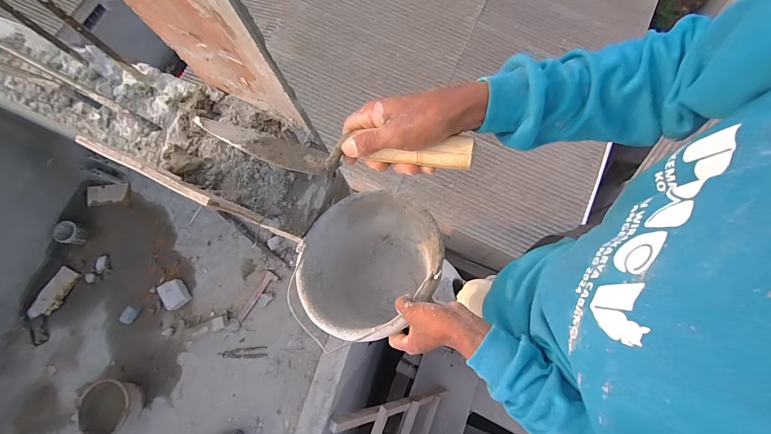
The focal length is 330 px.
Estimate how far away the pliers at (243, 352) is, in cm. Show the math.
Edge pixels: (219, 355), (266, 351)
Physical span across the view ≈ 22.3 cm
Apparent span = sqrt((266 - 219)^2 + (355 - 351)^2) = 47 px
Distance from the camera = focal length * physical span / apparent span = 330 * 22.3 / 47 = 156.6 cm
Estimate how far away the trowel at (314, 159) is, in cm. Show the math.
Edge pixels: (200, 127), (475, 145)
Physical span across the view ≈ 30.0 cm
Apparent span = sqrt((475 - 200)^2 + (145 - 127)^2) = 276 px
Distance from the camera = focal length * physical span / apparent span = 330 * 30.0 / 276 = 35.9 cm
